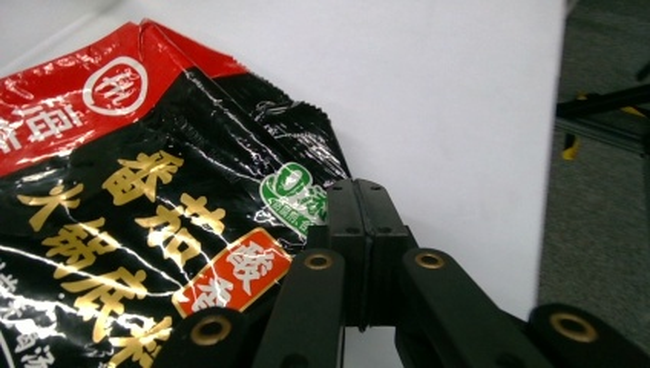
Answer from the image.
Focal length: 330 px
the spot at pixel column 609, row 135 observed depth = 111.3 cm.
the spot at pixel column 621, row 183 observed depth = 104.8 cm.
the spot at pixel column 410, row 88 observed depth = 18.1 cm.
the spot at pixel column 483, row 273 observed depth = 13.0 cm.
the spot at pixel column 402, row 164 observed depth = 15.5 cm.
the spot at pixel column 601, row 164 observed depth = 108.3 cm.
